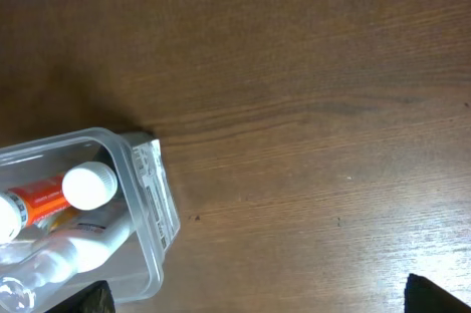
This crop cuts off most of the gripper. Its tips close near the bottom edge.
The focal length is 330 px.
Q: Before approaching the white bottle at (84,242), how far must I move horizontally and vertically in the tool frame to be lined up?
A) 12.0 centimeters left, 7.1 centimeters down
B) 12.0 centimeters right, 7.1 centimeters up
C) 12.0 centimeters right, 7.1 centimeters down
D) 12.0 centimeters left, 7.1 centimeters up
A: A)
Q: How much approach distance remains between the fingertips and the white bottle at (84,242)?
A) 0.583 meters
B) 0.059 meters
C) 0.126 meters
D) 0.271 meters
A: C)
